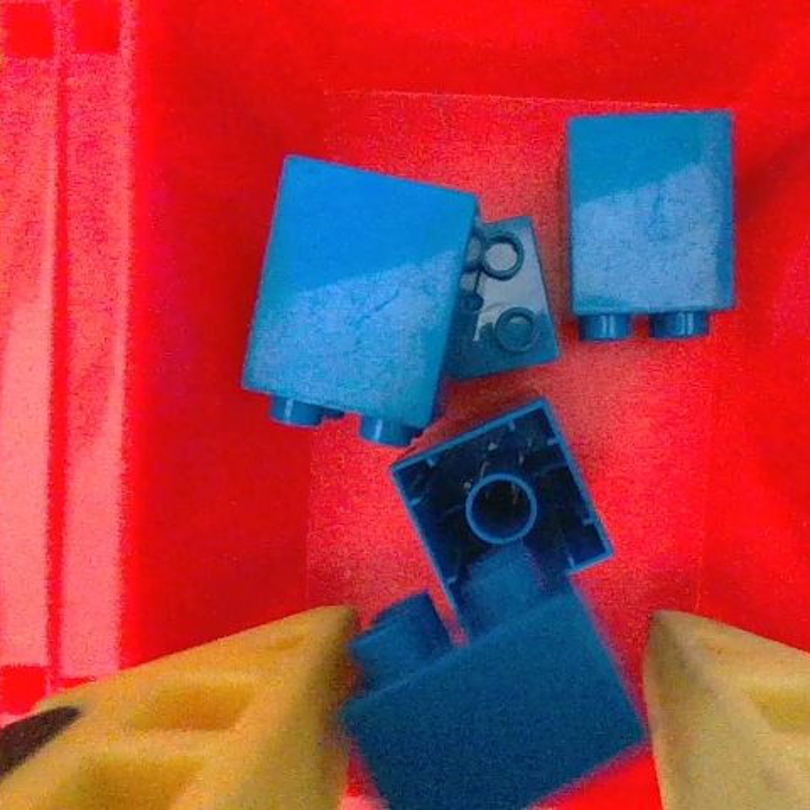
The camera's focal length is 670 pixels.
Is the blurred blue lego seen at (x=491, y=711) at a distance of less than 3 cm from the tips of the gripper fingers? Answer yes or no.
Yes
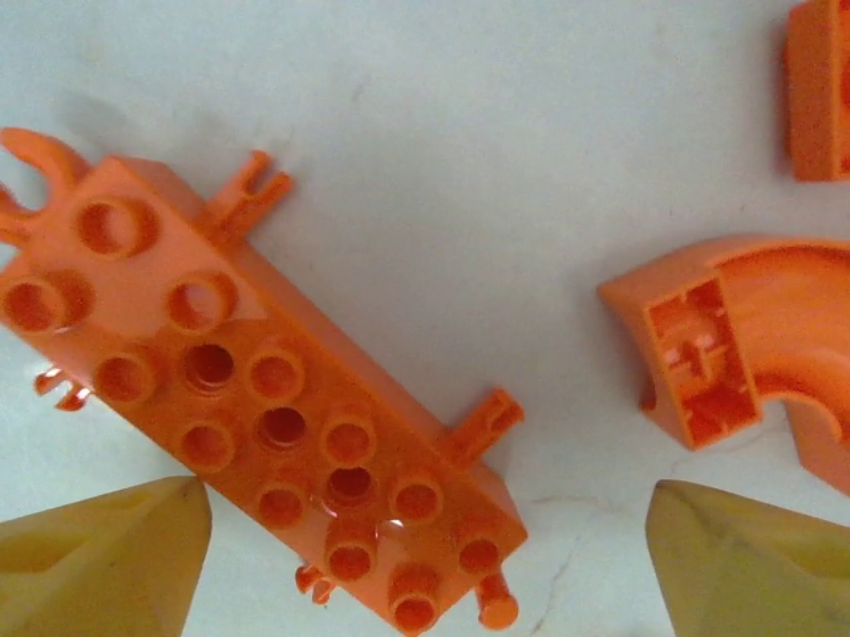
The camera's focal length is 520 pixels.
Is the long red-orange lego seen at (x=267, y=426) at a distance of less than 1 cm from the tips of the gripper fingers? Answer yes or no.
No
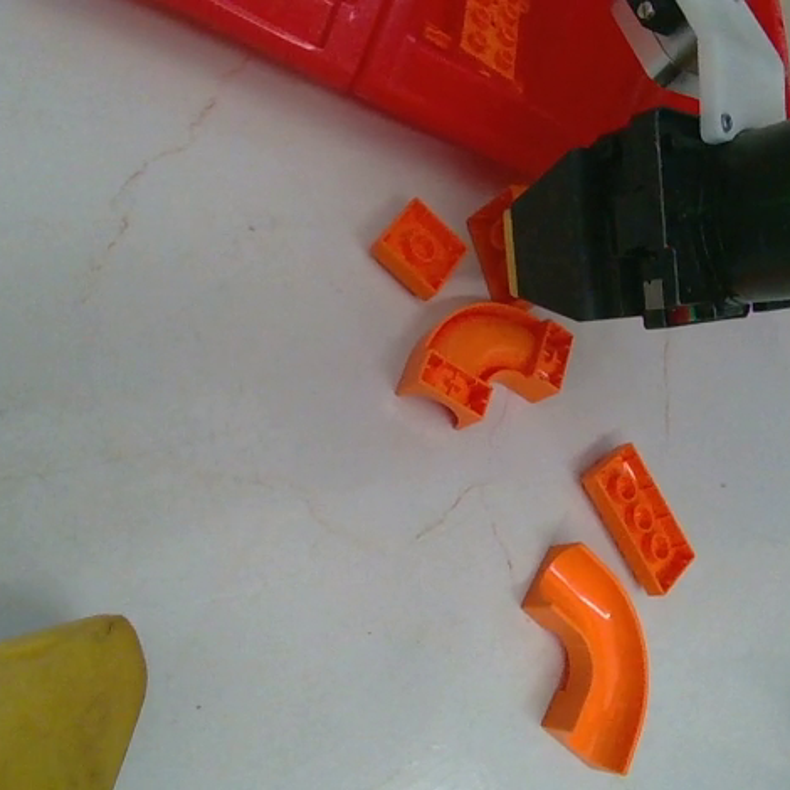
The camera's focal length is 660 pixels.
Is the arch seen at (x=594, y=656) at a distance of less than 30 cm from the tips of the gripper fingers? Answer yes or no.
Yes
